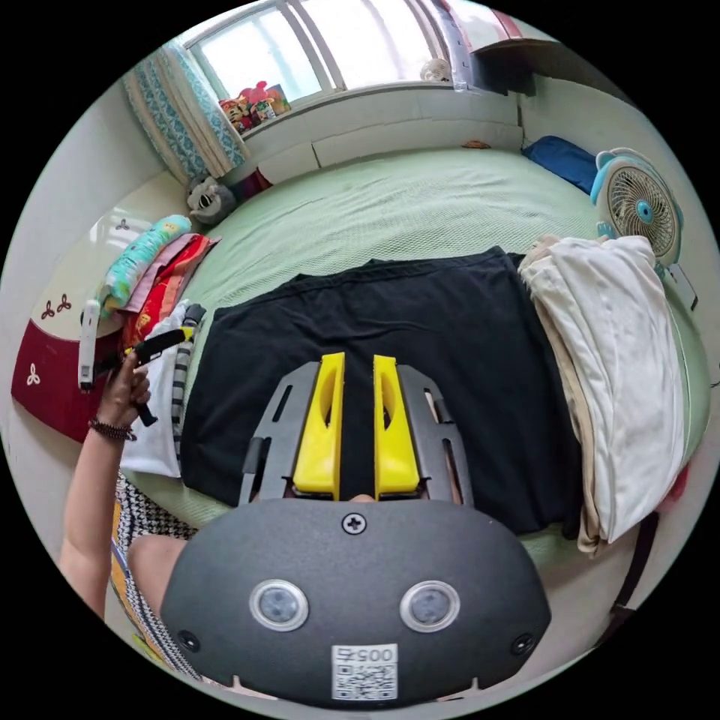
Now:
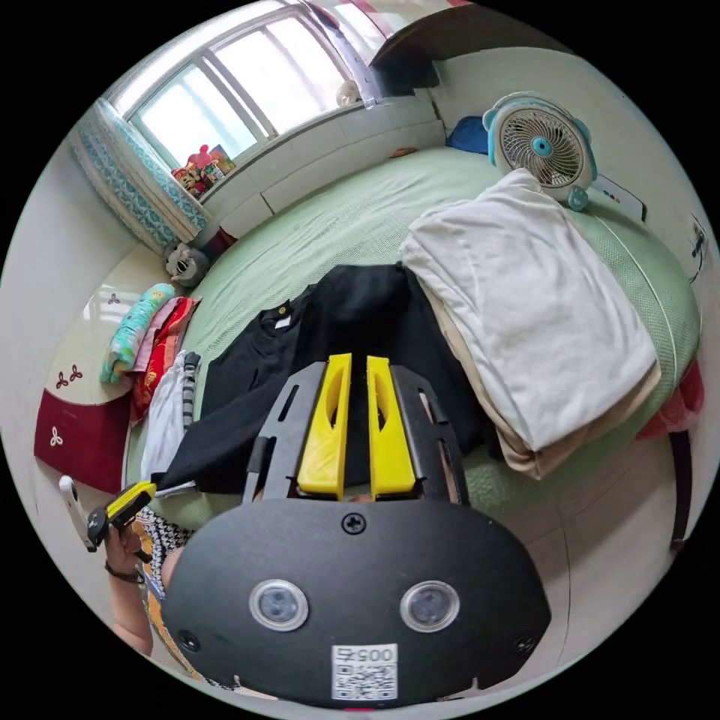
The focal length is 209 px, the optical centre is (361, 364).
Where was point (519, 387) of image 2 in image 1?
[623, 488]
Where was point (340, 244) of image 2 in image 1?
[414, 221]
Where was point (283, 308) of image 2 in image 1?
[332, 278]
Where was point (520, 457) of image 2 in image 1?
[589, 542]
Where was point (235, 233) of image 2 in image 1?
[272, 178]
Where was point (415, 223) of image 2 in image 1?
[558, 248]
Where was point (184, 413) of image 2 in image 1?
[175, 382]
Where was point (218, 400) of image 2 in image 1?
[222, 377]
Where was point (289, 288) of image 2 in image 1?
[342, 255]
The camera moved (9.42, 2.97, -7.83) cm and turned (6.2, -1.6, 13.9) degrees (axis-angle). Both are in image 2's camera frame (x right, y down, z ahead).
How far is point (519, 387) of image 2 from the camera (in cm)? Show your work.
Same point in image 1: (623, 488)
Lens distortion: too large to triangulate
Estimated depth ≈ 11.9 cm
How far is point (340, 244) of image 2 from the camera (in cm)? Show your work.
Same point in image 1: (414, 221)
Lens distortion: too large to triangulate
Estimated depth ≈ 43.7 cm
